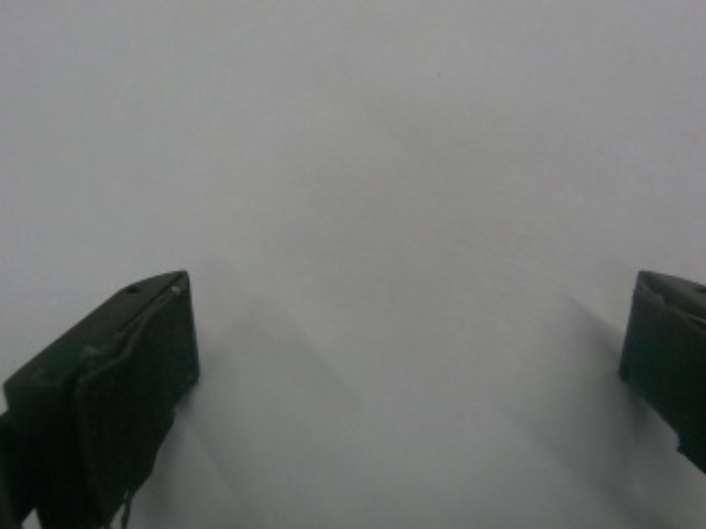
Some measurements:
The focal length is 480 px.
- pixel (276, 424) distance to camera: 0.10 m
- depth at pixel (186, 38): 0.15 m
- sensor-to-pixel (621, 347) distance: 0.10 m
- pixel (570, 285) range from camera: 0.11 m
